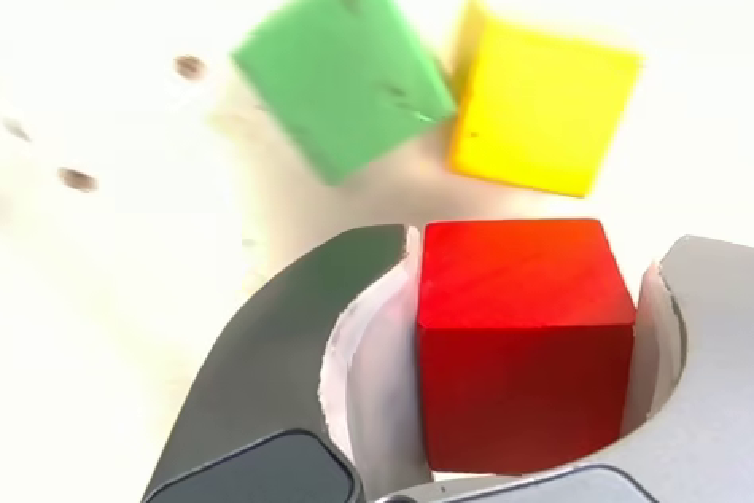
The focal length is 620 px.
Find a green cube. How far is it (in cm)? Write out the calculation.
Pixel: (336, 62)
Edge pixels: (295, 0), (389, 148)
Size in the image = √((389 - 295)² + (148 - 0)²) = 175 px
Real size ≈ 4.1 cm
Distance from the camera = focal length × real size / size in the image = 620 × 4.1 / 175 = 14.5 cm
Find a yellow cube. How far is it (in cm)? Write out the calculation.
Pixel: (544, 97)
Edge pixels: (465, 92), (615, 130)
Size in the image = √((615 - 465)² + (130 - 92)²) = 155 px
Real size ≈ 4.1 cm
Distance from the camera = focal length × real size / size in the image = 620 × 4.1 / 155 = 16.4 cm
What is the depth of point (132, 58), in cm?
18.2
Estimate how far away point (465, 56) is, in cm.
16.4
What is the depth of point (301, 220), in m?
0.215
